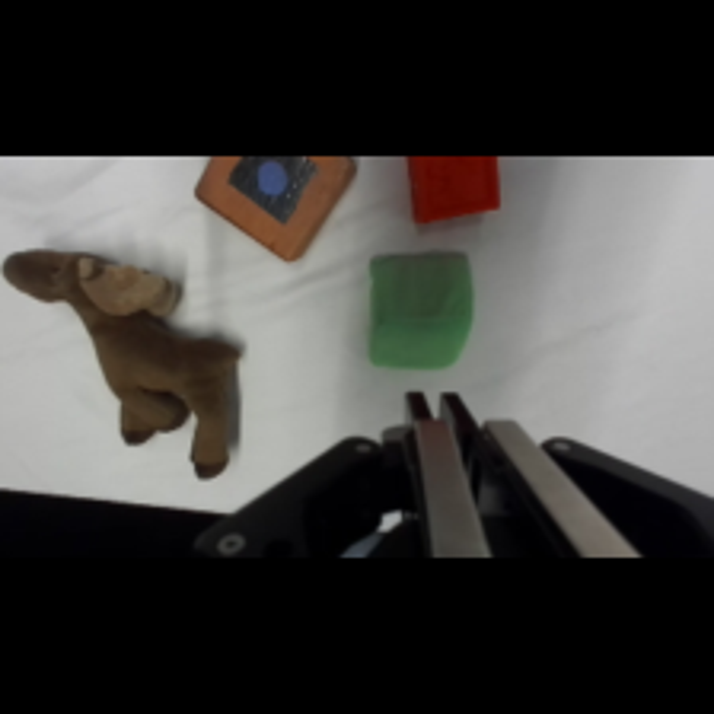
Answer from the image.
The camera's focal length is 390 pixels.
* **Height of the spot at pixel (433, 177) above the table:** 5.3 cm
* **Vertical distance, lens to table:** 34.8 cm
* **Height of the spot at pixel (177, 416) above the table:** 2.4 cm
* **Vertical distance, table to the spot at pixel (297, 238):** 3.8 cm
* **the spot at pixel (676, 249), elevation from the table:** 0.0 cm
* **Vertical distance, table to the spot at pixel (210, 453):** 4.6 cm
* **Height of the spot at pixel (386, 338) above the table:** 4.2 cm
